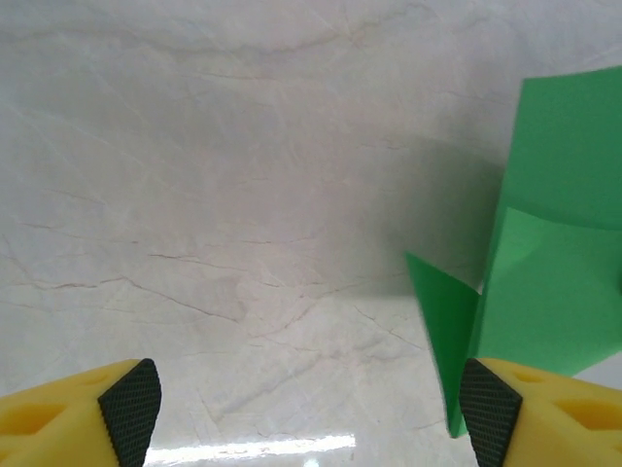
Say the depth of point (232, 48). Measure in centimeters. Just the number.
20.6

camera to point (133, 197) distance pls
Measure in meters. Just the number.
0.184

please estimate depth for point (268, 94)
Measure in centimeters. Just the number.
21.3

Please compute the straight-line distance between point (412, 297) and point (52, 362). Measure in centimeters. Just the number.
19.8

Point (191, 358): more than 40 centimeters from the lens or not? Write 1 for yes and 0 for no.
0

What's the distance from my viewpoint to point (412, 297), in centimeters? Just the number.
24.5

